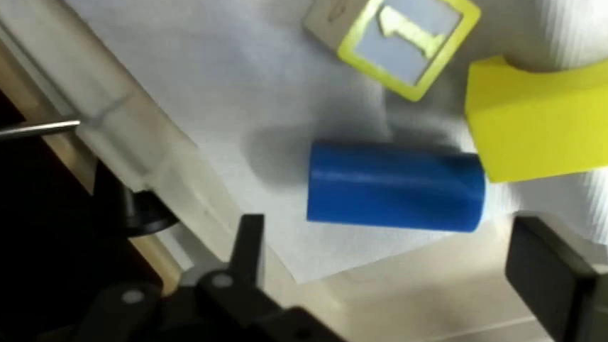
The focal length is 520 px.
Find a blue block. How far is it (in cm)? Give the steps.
Location: (395, 187)
Opposite edges: (308, 180), (486, 192)
Size in the image = √((486 − 308)² + (192 − 180)²) = 178 px
Actual size ≈ 6.2 cm
Depth = focal length × actual size ÷ size in the image = 520 × 6.2 ÷ 178 = 18.1 cm
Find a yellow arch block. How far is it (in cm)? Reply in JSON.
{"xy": [601, 112], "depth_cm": 14.0}
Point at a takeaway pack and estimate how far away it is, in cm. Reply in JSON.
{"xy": [434, 299], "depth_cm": 25.0}
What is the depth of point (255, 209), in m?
0.223
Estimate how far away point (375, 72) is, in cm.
14.4
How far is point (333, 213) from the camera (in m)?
0.188
